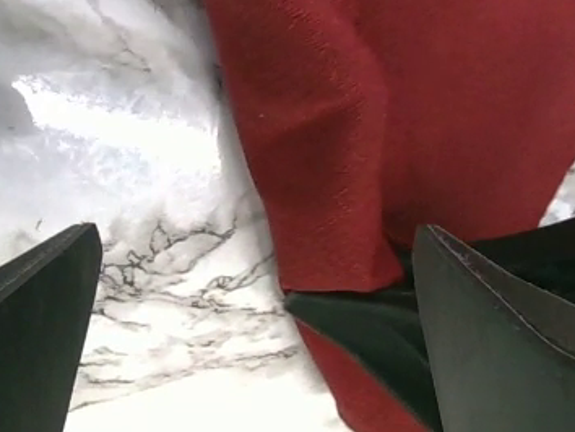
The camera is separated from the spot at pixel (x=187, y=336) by 0.24m.
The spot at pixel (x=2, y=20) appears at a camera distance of 0.15m.
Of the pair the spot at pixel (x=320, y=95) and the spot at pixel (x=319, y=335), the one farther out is the spot at pixel (x=319, y=335).
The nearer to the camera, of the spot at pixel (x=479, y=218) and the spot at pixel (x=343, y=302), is the spot at pixel (x=343, y=302).
